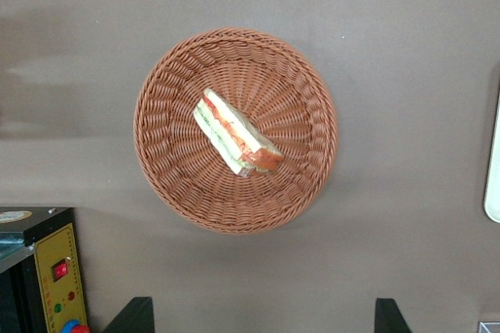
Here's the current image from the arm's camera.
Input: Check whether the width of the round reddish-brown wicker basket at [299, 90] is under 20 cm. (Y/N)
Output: N
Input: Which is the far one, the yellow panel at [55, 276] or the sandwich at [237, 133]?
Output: the yellow panel
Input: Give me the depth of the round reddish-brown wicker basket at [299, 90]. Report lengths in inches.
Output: 22.1 in
